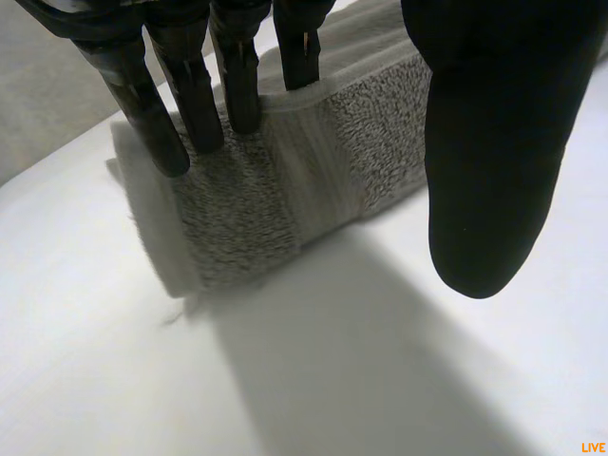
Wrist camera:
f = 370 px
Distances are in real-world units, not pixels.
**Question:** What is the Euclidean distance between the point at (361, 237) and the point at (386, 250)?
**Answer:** roughly 15 millimetres

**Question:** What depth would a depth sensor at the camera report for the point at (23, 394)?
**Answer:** roughly 217 millimetres

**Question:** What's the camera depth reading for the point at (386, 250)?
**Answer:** roughly 174 millimetres

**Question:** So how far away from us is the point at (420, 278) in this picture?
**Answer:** roughly 158 millimetres

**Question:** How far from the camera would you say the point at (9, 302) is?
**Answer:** roughly 307 millimetres

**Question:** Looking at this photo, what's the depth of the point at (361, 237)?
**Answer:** roughly 184 millimetres

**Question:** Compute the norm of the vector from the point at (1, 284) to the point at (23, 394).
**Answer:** roughly 173 millimetres

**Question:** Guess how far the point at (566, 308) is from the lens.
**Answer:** roughly 130 millimetres

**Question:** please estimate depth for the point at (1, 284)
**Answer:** roughly 339 millimetres

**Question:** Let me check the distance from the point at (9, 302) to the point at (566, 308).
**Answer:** roughly 382 millimetres

